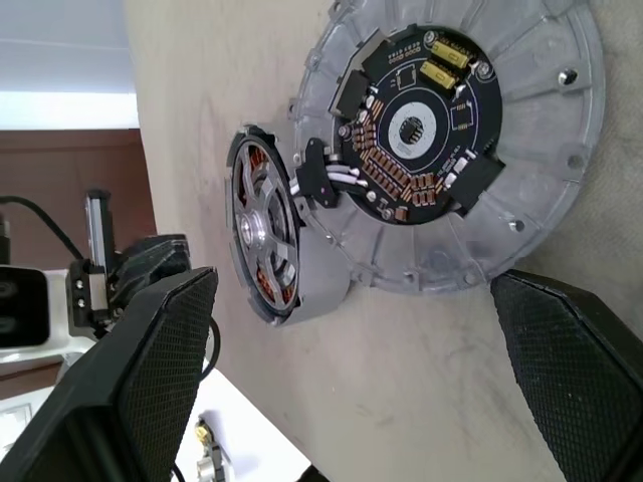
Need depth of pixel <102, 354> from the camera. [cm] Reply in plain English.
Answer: In this image, the depth of pixel <102, 354> is roughly 6.3 centimetres.
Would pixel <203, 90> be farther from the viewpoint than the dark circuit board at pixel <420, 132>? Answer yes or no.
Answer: Yes.
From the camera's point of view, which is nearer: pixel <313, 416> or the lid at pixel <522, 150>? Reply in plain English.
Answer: For pixel <313, 416> versus the lid at pixel <522, 150>, closer to the camera is the lid at pixel <522, 150>.
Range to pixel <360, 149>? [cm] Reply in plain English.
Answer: The camera sees pixel <360, 149> at a depth of 12.5 centimetres.
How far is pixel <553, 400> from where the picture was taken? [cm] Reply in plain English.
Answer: Along the camera's viewing axis, pixel <553, 400> is 7.5 centimetres out.
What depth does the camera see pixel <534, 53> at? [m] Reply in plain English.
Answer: Pixel <534, 53> has a depth from the camera of 0.079 metres.
